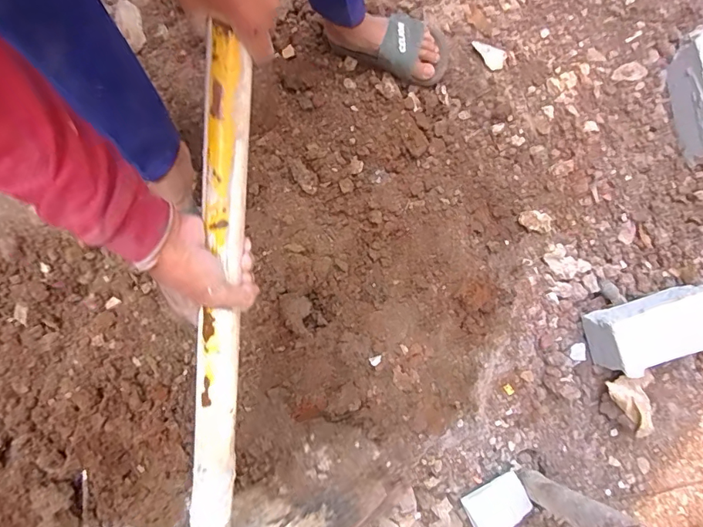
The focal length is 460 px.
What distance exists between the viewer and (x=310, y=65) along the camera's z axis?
0.921 metres

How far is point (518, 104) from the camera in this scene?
0.874 meters

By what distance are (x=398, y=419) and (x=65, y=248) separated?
0.697 m

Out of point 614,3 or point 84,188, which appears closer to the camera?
point 84,188

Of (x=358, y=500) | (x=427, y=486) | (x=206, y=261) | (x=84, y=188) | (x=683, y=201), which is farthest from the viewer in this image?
(x=683, y=201)

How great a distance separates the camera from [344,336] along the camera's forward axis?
2.494 feet

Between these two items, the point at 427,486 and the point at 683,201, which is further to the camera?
the point at 683,201

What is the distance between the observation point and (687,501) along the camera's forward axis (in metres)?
0.784

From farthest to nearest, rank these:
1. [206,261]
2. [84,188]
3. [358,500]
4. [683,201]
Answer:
[683,201] > [358,500] > [206,261] > [84,188]

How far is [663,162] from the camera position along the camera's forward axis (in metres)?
0.835

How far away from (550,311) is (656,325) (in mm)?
169

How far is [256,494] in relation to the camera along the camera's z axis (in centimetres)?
66.5

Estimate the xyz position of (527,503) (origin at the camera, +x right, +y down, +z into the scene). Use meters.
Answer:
(0.298, 0.403, 0.765)

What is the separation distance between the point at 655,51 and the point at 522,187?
37.9 cm

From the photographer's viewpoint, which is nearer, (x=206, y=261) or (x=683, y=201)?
(x=206, y=261)

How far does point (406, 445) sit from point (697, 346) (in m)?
0.517

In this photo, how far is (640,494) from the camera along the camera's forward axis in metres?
0.787

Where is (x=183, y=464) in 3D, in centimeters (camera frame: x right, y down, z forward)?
(-27.1, 32.6, 76.7)

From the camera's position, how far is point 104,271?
2.893ft

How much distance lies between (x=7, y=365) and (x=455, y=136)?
3.072ft

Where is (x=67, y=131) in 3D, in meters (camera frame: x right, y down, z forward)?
(-0.206, -0.096, 0.347)

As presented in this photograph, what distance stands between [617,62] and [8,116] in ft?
3.184

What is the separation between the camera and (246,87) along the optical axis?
441 millimetres
